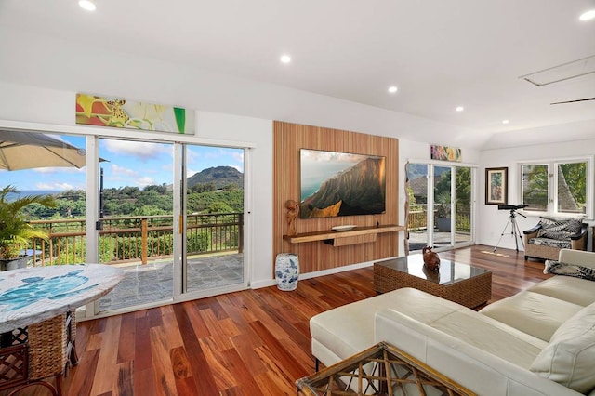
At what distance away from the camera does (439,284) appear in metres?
2.88

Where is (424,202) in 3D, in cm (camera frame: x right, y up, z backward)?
(285, -9, -602)

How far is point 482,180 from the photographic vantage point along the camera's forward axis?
6.93 metres

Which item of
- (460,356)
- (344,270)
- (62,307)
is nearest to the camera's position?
(460,356)

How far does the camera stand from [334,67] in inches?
117

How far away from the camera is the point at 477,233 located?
696 cm

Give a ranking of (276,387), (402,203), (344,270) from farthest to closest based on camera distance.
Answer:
(402,203) → (344,270) → (276,387)

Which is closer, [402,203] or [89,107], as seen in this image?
[89,107]

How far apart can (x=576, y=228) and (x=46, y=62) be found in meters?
8.23

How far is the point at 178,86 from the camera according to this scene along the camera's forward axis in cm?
312

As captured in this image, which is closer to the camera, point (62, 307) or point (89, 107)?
point (62, 307)

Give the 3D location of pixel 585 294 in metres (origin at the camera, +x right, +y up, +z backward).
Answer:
(2.53, -0.85, -2.36)

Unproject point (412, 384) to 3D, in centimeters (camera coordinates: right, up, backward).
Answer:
(53, -86, -124)

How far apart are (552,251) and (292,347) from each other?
213 inches

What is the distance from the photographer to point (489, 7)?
1.99 metres

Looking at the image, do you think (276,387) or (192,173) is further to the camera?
(192,173)

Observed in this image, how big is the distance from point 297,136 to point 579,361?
3.77m

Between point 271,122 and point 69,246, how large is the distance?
3.17 meters

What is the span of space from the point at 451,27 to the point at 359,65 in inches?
36.3

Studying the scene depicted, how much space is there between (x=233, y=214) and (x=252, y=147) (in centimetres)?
105

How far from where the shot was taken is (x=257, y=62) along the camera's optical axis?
286 centimetres

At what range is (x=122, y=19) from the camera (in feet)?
7.03

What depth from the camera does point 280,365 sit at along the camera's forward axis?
2148 mm
